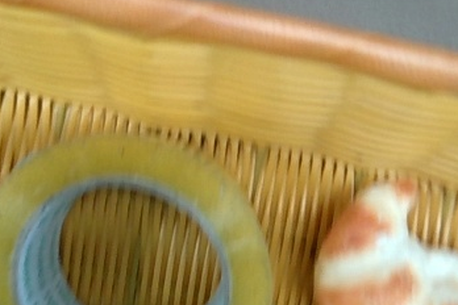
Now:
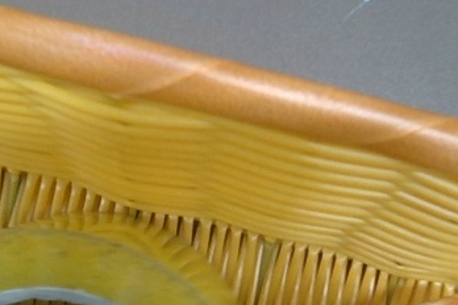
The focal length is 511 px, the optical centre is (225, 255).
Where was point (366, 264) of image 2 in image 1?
[336, 159]
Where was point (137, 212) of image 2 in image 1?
[157, 131]
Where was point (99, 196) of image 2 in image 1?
[127, 118]
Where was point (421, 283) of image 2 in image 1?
[380, 172]
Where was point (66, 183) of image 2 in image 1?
[101, 109]
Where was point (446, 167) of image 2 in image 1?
[375, 72]
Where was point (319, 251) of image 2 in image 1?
[299, 152]
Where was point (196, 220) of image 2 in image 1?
[203, 134]
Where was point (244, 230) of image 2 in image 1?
[240, 139]
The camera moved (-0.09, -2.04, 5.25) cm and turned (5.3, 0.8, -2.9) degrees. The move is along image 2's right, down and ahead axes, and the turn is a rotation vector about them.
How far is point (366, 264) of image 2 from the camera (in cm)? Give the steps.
Match in image 1: (336, 159)
Lens distortion: small
With the camera's turn undone = (336, 159) rotated by (-5.3, -0.8, 2.9) degrees = (331, 213)
Parallax in y = 213 − 264 = -51 px
Pixels from centre = 213 − 255 = -42 px
Depth = (focal length × move down − pixels from centre × move ahead) / parallax = (511 × (-2.04) − (-42) × 5.25) / (-51) = (-1042.44 − (-220.5)) / (-51) = -821.94 / (-51) = 16.1 cm
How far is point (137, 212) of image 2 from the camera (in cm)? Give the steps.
Match in image 1: (157, 131)
Lens distortion: small
With the camera's turn undone = (157, 131) rotated by (-5.3, -0.8, 2.9) degrees = (156, 177)
Parallax in y = 177 − 212 = -35 px
Pixels from centre = 177 − 255 = -78 px
Depth = (focal length × move down − pixels from centre × move ahead) / parallax = (511 × (-2.04) − (-78) × 5.25) / (-35) = (-1042.44 − (-409.5)) / (-35) = -632.94 / (-35) = 18.1 cm
